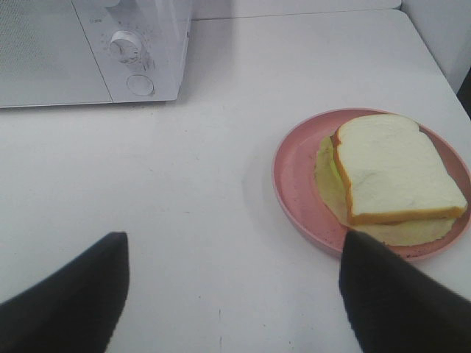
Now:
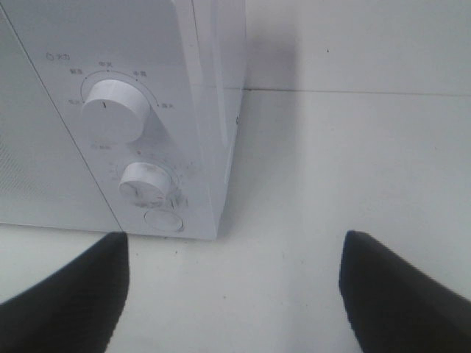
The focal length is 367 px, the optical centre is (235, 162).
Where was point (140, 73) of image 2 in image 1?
out of view
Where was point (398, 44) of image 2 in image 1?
out of view
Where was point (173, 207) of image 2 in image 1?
[145, 70]
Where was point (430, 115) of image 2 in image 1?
[326, 23]
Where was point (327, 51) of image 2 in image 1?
out of view
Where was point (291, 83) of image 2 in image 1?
[228, 12]
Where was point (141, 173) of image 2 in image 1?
[122, 35]
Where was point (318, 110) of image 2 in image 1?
[248, 27]
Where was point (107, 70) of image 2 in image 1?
out of view
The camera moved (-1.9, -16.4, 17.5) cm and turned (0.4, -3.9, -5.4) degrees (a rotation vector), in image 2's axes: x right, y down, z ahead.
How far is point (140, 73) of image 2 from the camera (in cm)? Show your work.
Match in image 1: out of view, so can't triangulate
Depth ≈ 21.4 cm
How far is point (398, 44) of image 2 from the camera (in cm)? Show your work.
Match in image 1: out of view, so can't triangulate
Depth ≈ 57.3 cm
